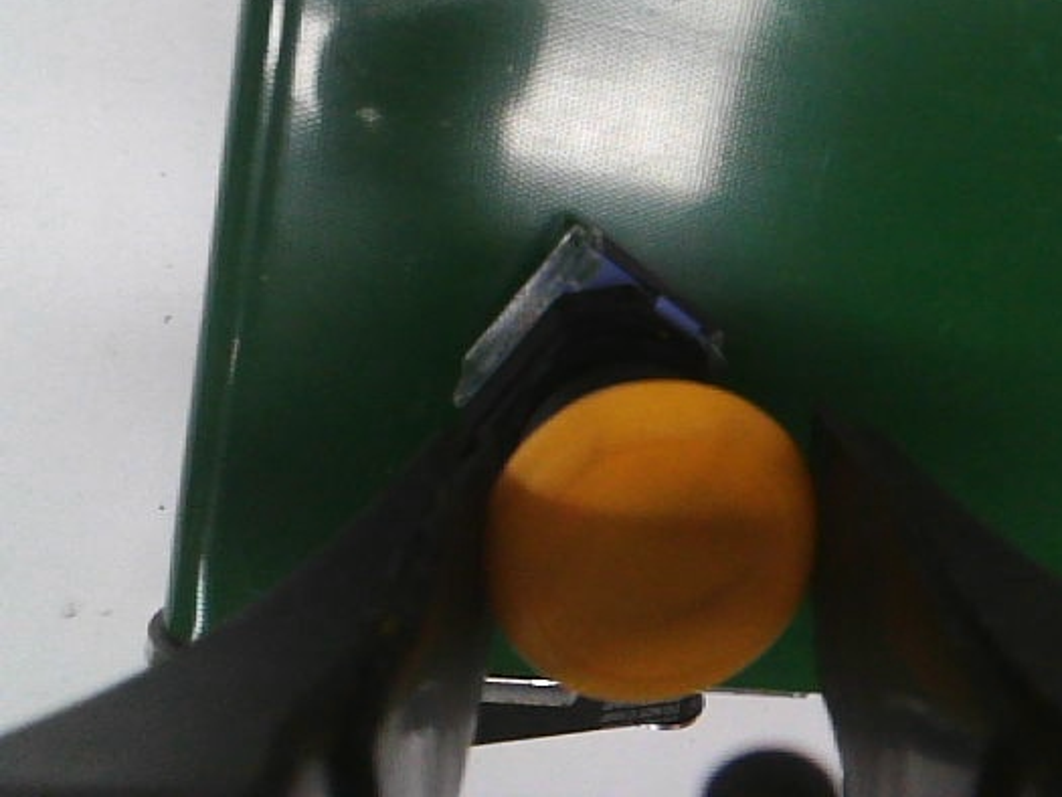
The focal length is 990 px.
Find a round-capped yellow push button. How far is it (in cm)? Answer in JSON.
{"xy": [650, 543], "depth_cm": 11.1}
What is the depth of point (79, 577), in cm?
24.5
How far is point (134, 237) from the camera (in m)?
0.233
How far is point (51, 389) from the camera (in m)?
0.236
